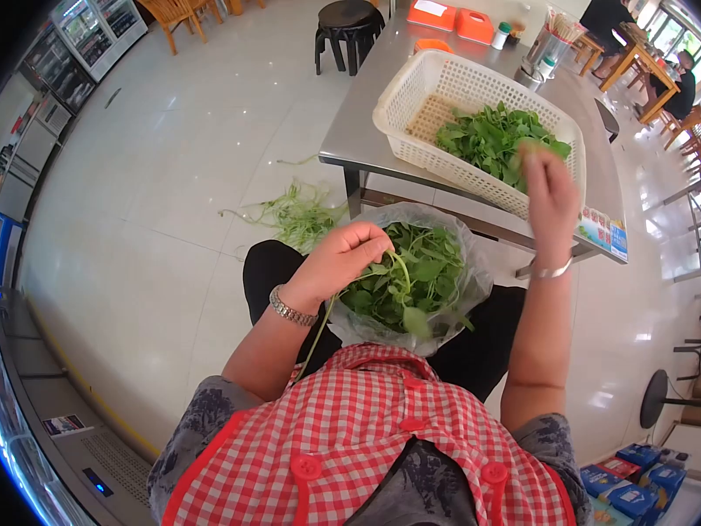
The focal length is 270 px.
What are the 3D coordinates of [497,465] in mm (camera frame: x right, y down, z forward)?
(124, 176, 158)

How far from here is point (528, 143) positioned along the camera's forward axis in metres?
0.213

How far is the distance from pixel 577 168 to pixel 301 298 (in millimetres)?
532

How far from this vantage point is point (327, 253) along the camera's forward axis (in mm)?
306

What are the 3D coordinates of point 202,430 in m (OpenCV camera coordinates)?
(-0.137, 0.148, 0.182)

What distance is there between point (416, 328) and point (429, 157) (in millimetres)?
271

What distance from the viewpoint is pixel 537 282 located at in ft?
0.861

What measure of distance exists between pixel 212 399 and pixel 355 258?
0.225 metres

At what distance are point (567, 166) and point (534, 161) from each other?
0.302 m

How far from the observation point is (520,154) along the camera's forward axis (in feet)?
0.729

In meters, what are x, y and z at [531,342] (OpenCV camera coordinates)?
(0.223, 0.098, 0.268)

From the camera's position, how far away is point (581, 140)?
0.352 meters

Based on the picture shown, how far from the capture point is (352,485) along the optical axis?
0.481 ft

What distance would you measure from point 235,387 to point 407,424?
0.197m

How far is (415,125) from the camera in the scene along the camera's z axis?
0.493 m

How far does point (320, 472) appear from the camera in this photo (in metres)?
0.155

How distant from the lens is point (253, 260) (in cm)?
52.2
